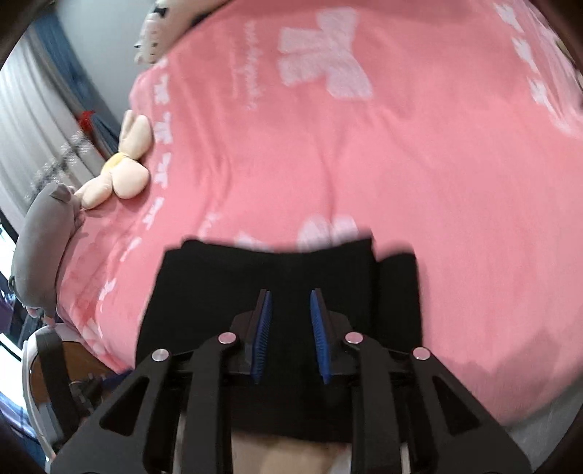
I need to know which is nearer the camera, point (386, 107) or point (206, 72).
a. point (386, 107)
b. point (206, 72)
a.
Tell me the distance from the camera to point (363, 108).
a. 185 mm
b. 401 mm
b.
Between point (216, 291) and point (219, 160), which is further from where the shot was taken?
a. point (216, 291)
b. point (219, 160)
b.
Estimate the camera's range to point (212, 201).
a. 463 mm
b. 236 mm
c. 911 mm
d. 1791 mm
a.
depth of point (234, 178)
a. 822 mm
b. 477 mm
c. 1417 mm
d. 277 mm
b.
How far from point (363, 108) is point (386, 107)?
a. 109 mm
b. 50 mm
b.
how far is point (212, 201) from point (234, 178) in real life
a. 109 mm
b. 47 mm
c. 72 mm
c.
